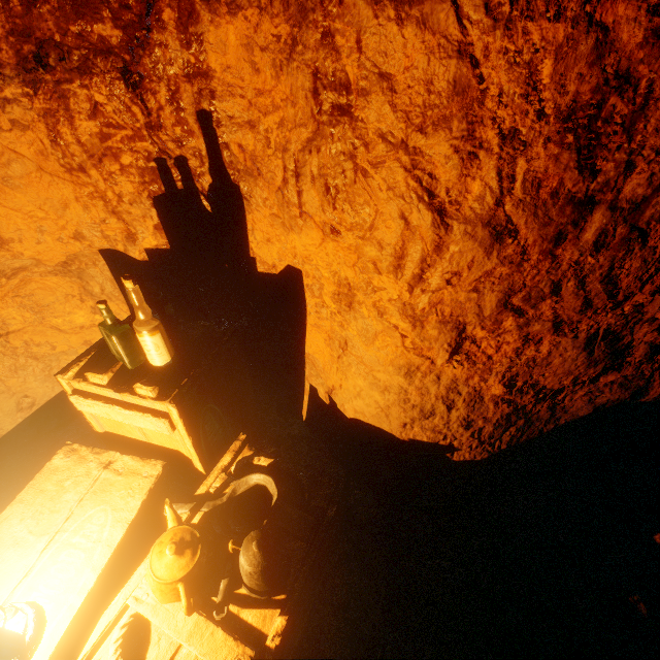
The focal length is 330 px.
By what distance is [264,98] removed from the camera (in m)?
1.43

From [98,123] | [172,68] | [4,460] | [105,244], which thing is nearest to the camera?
[172,68]

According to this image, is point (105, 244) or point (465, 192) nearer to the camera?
point (465, 192)

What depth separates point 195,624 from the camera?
4.03ft

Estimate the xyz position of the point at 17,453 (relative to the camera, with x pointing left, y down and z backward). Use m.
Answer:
(2.31, 0.91, -2.44)

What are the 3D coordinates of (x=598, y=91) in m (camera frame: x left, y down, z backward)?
(-0.85, -0.75, -1.04)

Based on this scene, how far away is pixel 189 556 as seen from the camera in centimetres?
128

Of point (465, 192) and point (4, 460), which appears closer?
point (465, 192)

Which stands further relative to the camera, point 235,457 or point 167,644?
point 235,457

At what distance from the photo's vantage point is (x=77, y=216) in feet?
6.39

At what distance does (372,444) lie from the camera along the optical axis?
2004 millimetres

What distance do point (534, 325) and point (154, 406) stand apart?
185 cm

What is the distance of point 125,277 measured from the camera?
1.32m

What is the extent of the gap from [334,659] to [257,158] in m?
2.39

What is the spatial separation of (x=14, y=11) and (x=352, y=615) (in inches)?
122

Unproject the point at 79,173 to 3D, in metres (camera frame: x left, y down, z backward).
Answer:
(1.32, -0.83, -1.75)

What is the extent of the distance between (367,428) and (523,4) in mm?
1870

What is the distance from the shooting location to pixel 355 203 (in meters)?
1.39

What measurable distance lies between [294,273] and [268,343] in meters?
0.66

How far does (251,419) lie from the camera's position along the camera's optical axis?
2.27 meters

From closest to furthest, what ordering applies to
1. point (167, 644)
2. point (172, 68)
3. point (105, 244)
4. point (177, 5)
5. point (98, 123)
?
1. point (167, 644)
2. point (177, 5)
3. point (172, 68)
4. point (98, 123)
5. point (105, 244)

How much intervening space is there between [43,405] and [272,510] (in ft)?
7.14

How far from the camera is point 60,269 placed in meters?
2.23
